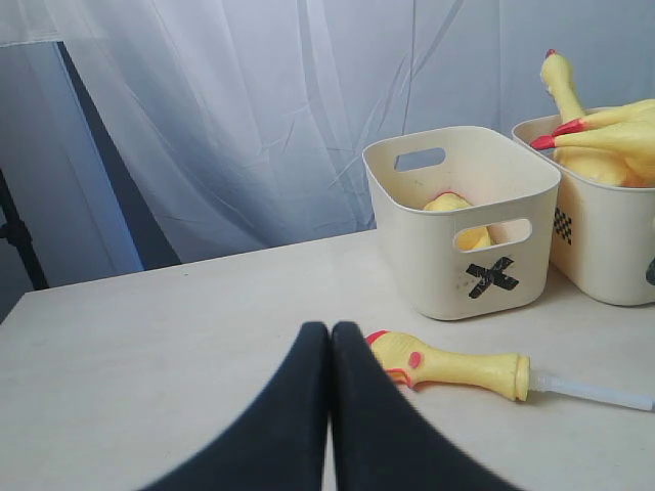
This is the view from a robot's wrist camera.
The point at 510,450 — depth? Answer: 41.4cm
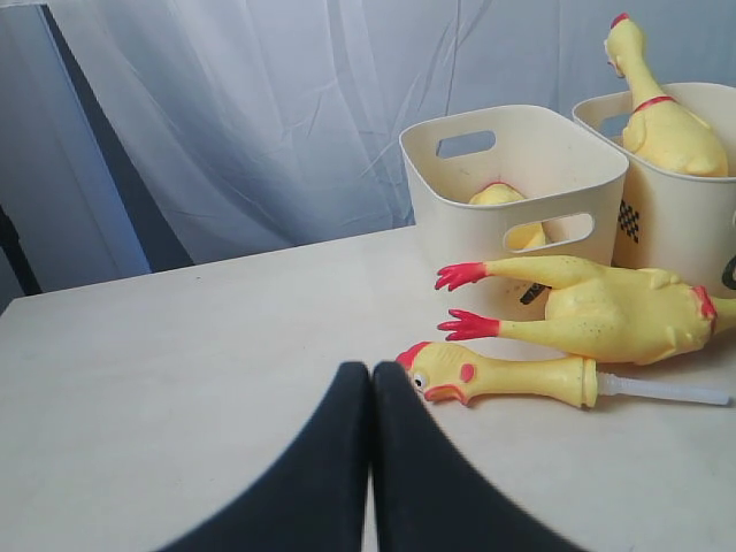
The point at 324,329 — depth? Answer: 59.7cm
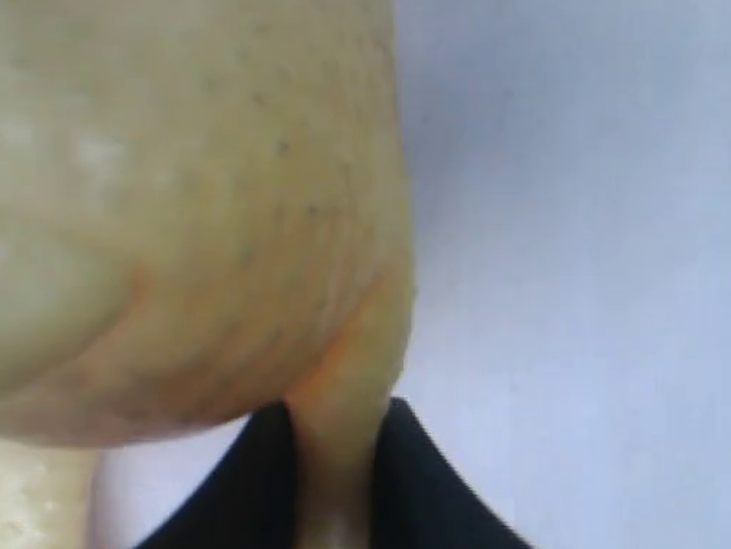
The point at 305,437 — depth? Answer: 9.7cm
